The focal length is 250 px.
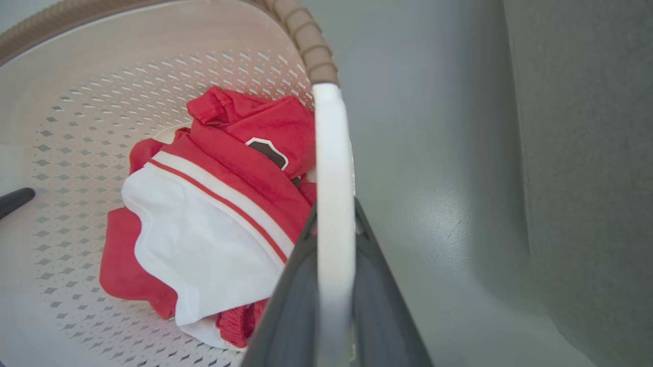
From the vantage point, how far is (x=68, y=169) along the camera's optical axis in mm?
186

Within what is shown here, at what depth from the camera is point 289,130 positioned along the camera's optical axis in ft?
0.539

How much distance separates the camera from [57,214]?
0.184m

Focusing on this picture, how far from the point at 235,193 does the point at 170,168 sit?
0.151 feet

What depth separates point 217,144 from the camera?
0.516 ft

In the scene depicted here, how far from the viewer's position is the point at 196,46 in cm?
15.2

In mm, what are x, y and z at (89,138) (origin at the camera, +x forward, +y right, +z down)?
(192, -189, -36)

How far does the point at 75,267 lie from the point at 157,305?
76mm

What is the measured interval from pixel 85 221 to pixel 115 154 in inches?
2.38

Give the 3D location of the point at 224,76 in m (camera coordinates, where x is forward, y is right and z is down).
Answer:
(0.172, -0.071, -0.075)

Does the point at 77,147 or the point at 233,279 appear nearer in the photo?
the point at 233,279

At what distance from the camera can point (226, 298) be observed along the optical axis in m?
0.148

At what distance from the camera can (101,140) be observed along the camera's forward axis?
199 mm

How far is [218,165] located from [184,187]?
0.075 ft

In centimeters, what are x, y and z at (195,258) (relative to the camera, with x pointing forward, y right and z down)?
(14.8, -7.8, 4.5)

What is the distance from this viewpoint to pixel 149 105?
198 millimetres

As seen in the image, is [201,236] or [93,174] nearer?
[201,236]

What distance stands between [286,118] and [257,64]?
0.124 feet

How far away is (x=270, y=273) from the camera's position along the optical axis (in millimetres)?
142

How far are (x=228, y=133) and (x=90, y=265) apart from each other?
0.164m
